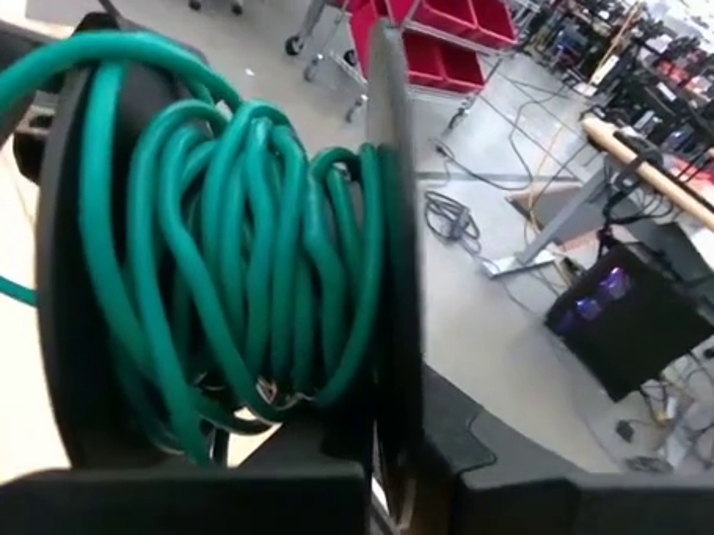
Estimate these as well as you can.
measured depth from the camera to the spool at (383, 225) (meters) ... 0.08
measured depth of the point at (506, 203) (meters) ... 3.21
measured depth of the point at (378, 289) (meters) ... 0.08
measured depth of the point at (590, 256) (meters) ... 3.01
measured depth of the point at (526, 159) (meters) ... 3.99
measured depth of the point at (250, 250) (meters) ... 0.09
